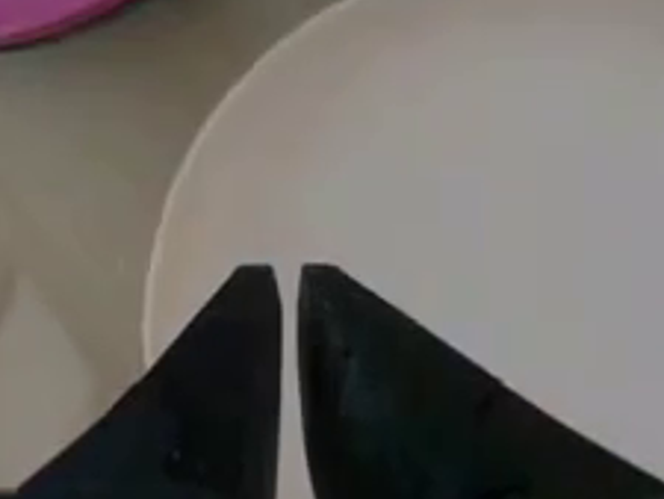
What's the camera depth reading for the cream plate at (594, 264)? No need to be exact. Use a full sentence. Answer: In camera coordinates, the cream plate at (594, 264) has a depth of 25 centimeters.
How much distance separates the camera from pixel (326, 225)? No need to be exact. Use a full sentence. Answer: In camera coordinates, pixel (326, 225) has a depth of 26 centimeters.
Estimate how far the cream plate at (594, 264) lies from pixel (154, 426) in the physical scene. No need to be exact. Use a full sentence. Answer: The cream plate at (594, 264) lies at a distance from pixel (154, 426) of about 20 centimeters.
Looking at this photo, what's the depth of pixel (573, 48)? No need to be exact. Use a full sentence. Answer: The distance from the camera to pixel (573, 48) is 25 centimeters.
